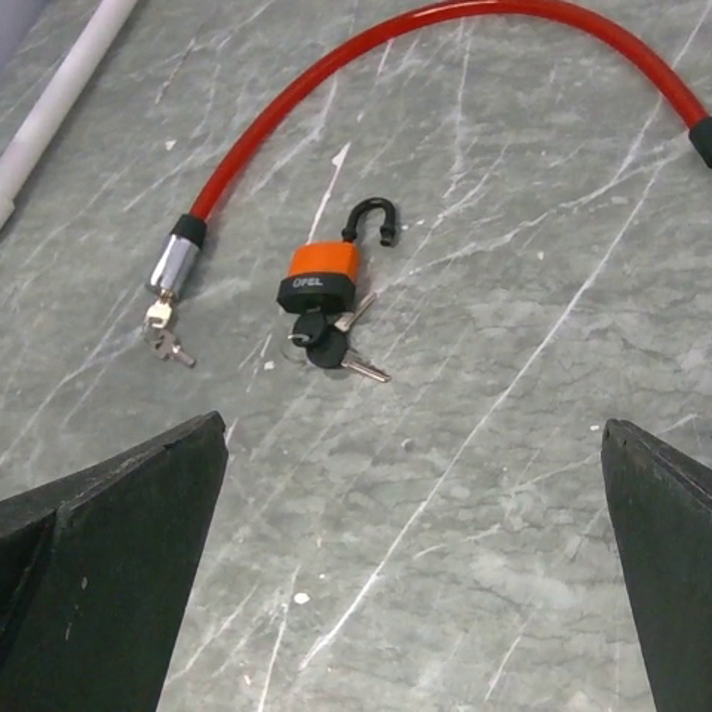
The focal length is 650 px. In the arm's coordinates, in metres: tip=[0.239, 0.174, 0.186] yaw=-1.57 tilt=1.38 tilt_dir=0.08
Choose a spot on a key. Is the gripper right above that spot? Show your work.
Key: pixel (166, 349)
Where the gripper would land: (560, 563)
Gap right in the picture ≈ -0.251 m
Gap up in the picture ≈ 0.151 m
Picture right, in the arm's axes = (cos(yaw), sin(yaw)) = (cos(-1.57), sin(-1.57)) = (0.001, -1.000)
Picture up, in the arm's axes = (-sin(yaw), cos(yaw)) = (1.000, 0.001)
Move = gap right × picture right + gap up × picture up = -0.251 × (0.001, -1.000) + 0.151 × (1.000, 0.001) = (0.151, 0.251) m
Goal = tip + move = (0.239, 0.174) + (0.151, 0.251) = (0.390, 0.425) m
Distance to move = √(0.151² + 0.251²) = 0.293 m
Lined up (within 0.02 m)? 0.293 ≥ 0.02, so no
